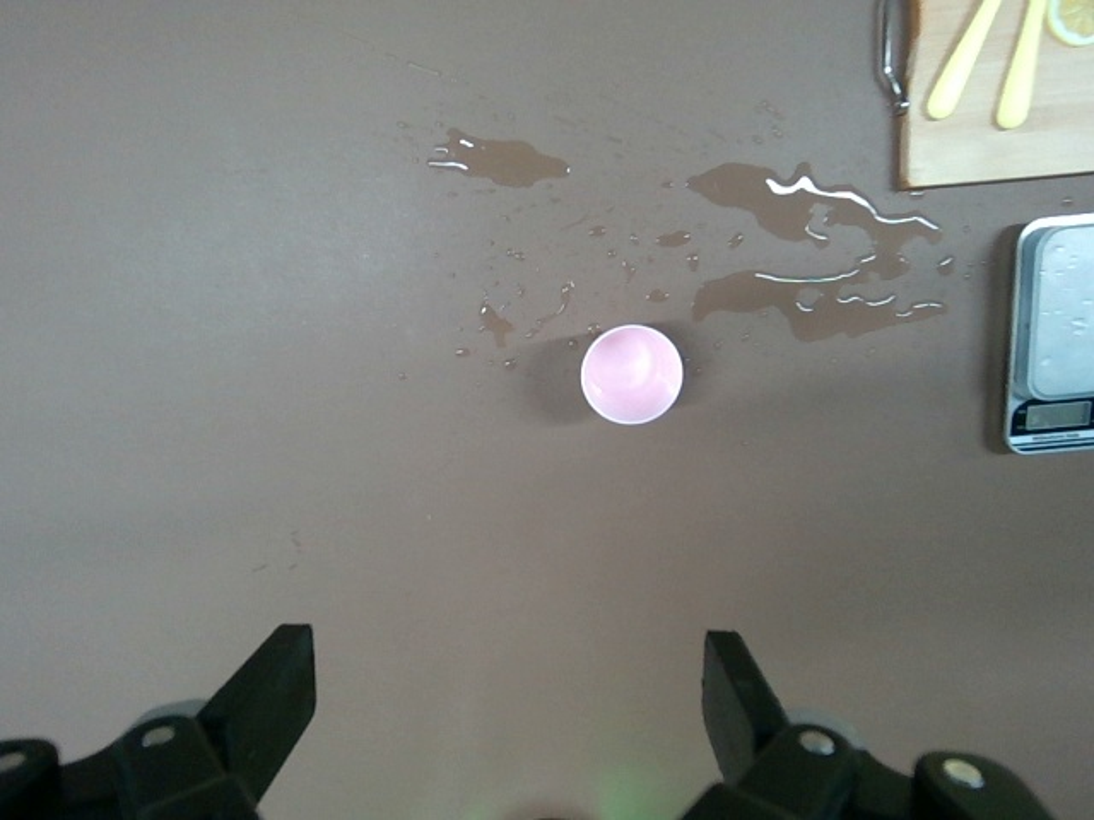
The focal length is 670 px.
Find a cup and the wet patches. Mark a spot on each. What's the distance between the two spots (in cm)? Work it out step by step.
Cup: at (629, 374), depth: about 58.0 cm
Wet patches: at (809, 233), depth: about 56.3 cm
Gap across the image: about 19.3 cm
Depth gap = 58.0 - 56.3 = 1.7 cm
Distance = sqrt(gap across the image^2 + depth gap^2) = sqrt(19.3^2 + 1.7^2) = 19.4 cm
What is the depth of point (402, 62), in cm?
52.9
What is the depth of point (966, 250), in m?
0.567
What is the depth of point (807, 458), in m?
0.608
